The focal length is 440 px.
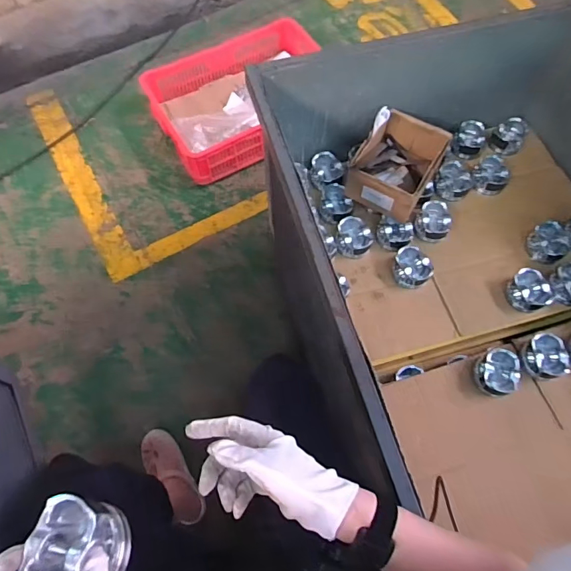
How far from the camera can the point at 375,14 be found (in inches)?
68.73

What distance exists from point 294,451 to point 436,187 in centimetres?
81.8

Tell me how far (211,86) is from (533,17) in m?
1.088

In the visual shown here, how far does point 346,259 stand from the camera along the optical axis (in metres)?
0.946

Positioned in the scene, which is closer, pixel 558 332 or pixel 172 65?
pixel 558 332

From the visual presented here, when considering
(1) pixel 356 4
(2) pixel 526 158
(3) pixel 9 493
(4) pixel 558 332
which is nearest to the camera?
(3) pixel 9 493

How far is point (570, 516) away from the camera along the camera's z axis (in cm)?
74.3

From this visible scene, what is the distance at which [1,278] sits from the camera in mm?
1301

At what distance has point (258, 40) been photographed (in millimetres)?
1567

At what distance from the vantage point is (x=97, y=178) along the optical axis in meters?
1.485

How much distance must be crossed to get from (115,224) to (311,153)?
735mm

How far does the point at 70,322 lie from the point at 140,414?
35.0 cm

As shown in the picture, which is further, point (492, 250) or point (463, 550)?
point (492, 250)

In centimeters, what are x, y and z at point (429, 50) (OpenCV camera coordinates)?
(27.8, -45.2, 85.0)

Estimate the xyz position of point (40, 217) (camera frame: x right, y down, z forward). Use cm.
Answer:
(-79.2, -22.0, 142.5)

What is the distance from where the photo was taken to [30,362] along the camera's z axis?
119.9cm

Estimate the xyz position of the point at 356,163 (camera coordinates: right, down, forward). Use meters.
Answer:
(0.141, -0.245, 0.882)

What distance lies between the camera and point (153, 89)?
1.524 metres

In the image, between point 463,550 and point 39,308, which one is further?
point 39,308

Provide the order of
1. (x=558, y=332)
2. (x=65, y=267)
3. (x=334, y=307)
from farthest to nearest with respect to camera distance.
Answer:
(x=65, y=267), (x=558, y=332), (x=334, y=307)

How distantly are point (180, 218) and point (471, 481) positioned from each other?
109.1 cm

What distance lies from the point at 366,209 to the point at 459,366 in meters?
0.397

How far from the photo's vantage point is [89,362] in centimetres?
120.2
